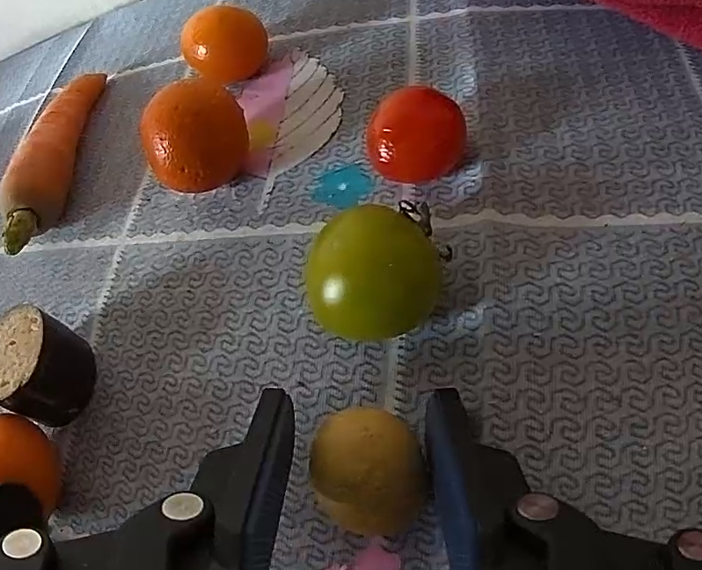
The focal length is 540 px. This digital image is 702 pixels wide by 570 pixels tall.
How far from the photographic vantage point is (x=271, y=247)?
0.551 feet

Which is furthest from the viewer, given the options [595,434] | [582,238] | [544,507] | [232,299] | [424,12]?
[424,12]

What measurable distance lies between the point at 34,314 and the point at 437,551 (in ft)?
0.44

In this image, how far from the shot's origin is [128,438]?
151 millimetres

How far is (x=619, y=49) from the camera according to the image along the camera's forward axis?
0.17m

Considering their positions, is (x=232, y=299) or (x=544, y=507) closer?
(x=544, y=507)

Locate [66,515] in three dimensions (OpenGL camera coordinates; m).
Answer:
(-0.090, -0.074, -0.143)

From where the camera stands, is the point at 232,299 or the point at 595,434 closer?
the point at 595,434

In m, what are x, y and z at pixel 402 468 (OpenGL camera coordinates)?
(0.011, -0.039, -0.110)

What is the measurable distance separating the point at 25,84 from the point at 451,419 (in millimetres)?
330

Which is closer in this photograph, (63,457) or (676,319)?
(676,319)

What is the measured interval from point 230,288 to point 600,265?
0.11 meters

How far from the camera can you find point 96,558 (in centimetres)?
6.9

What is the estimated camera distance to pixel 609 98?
160 mm

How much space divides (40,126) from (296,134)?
0.12m

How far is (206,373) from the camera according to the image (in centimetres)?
15.4

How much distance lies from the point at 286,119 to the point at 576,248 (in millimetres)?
115

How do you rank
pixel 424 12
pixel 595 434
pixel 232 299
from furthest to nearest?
pixel 424 12, pixel 232 299, pixel 595 434

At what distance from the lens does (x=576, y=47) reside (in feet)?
0.57

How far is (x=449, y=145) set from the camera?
15.0cm

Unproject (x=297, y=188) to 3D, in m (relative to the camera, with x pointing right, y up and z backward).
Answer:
(-0.018, 0.032, -0.177)

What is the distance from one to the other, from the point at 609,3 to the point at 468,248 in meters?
0.11

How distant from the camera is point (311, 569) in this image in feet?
0.40
